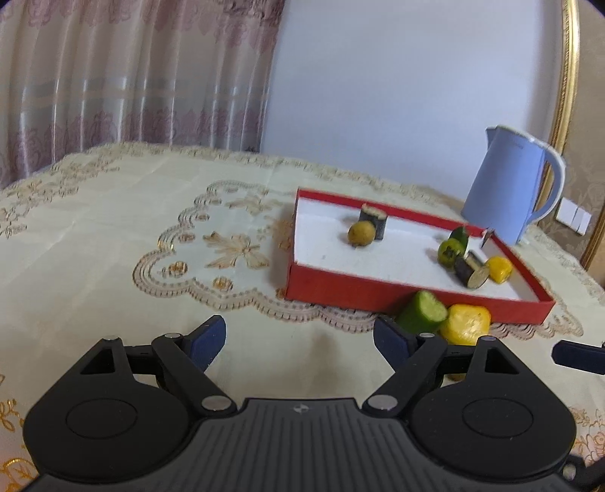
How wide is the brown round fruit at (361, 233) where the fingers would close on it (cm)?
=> 3.1 cm wide.
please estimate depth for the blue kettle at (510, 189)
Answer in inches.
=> 17.4 in, roughly.
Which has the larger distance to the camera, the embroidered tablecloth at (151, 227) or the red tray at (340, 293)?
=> Probably the embroidered tablecloth.
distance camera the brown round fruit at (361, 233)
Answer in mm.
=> Its depth is about 304 mm.
